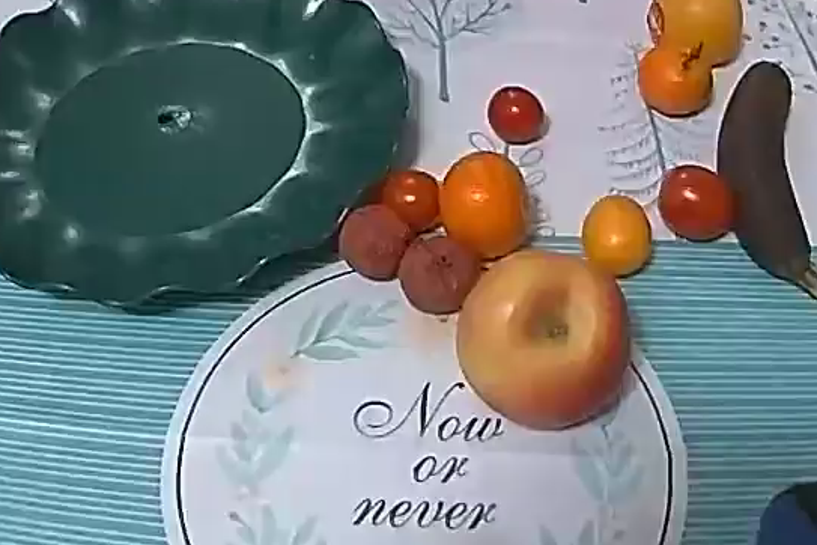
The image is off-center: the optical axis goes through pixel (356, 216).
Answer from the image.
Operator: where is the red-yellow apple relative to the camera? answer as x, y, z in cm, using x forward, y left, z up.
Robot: (33.1, -6.7, -3.8)
